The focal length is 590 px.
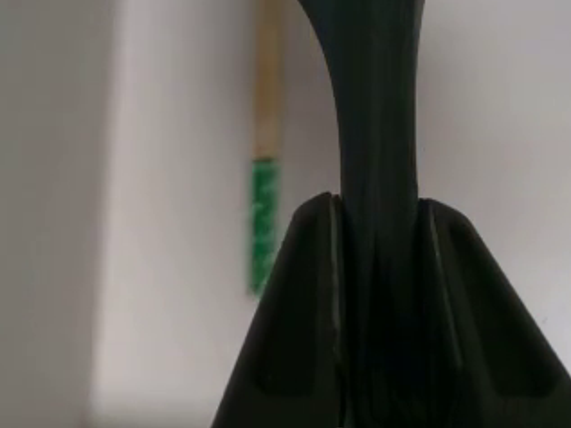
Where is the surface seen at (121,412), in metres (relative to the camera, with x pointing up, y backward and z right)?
(-0.110, -0.329, -0.089)

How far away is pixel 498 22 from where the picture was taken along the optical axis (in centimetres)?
31.0

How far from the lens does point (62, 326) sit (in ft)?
0.98

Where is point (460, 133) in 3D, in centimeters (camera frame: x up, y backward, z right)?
(4.3, -31.3, 9.5)

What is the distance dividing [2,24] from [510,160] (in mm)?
245

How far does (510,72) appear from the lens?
30.9 cm

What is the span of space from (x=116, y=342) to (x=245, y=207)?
0.338 ft

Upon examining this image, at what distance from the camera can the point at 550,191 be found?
1.007 feet

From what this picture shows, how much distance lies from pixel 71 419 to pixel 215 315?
0.293 feet

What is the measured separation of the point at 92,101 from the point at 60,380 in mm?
142

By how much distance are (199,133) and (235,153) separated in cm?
2.3

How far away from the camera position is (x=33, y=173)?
10.57 inches

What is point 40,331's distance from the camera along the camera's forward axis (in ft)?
0.92

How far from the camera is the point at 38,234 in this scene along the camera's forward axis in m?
0.28

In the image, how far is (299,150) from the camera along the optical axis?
0.33 meters

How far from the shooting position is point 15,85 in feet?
0.83

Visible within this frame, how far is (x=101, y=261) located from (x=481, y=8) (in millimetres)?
248

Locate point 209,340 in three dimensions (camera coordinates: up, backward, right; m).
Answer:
(-0.071, -0.331, -0.041)
